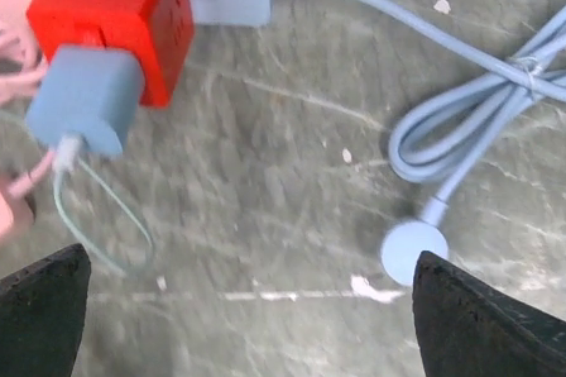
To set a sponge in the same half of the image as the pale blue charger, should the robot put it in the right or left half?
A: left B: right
A: left
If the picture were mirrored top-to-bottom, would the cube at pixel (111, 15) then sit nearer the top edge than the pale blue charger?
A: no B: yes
A: no
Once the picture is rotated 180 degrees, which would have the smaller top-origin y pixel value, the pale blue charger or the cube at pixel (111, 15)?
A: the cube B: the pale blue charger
B: the pale blue charger
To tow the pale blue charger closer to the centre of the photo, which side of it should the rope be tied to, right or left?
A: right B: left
A: right
